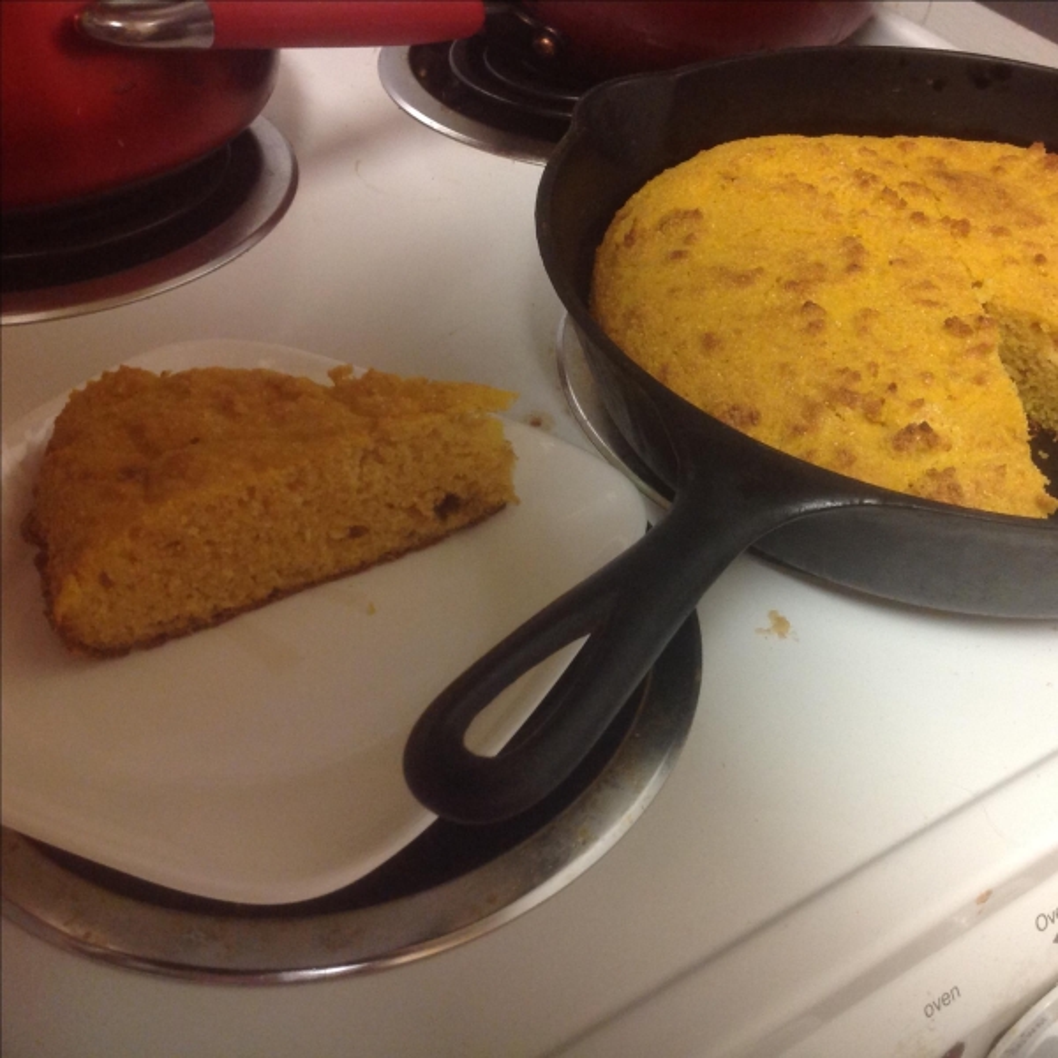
[INFO] the handle hole/the skillet handle at [598, 667] closer to camera: skillet handle
[INFO] 3D distance between the cornbread slice at [249, 491] and the skillet handle at [598, 667] (cm): 12.3
[INFO] depth to point [143, 279] (cm): 48.5
[INFO] the cornbread slice at [249, 491] z-depth (cm): 41.5
[INFO] point [940, 695] camera range (cm): 44.5
[INFO] farther item, point [568, 466] vs point [394, 792]: point [568, 466]
